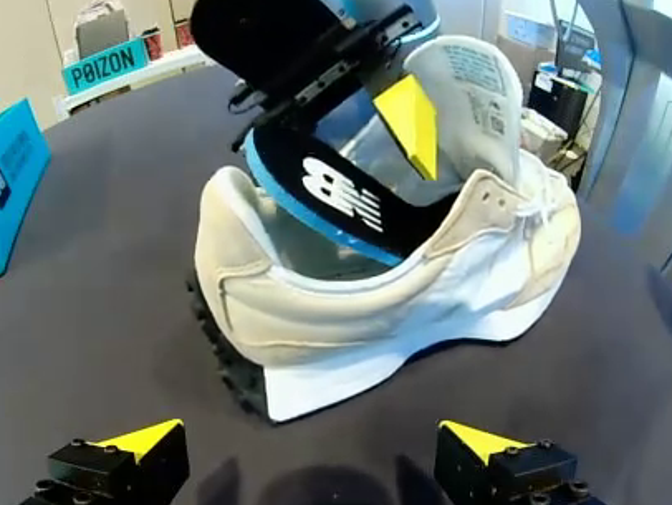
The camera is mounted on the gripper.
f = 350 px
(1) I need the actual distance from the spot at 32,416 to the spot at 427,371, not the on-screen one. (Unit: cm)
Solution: Taking depth into account, the spot at 32,416 and the spot at 427,371 are 27.6 cm apart.
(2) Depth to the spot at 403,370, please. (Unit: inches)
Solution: The spot at 403,370 lies at roughly 7.7 in from the camera.
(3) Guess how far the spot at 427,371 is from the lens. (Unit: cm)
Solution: From the lens, the spot at 427,371 is about 19.5 cm away.
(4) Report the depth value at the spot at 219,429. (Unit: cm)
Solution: In camera coordinates, the spot at 219,429 has a depth of 16.8 cm.
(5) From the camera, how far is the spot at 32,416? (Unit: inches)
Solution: In camera coordinates, the spot at 32,416 has a depth of 6.2 in.
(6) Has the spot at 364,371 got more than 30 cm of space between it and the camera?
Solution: no
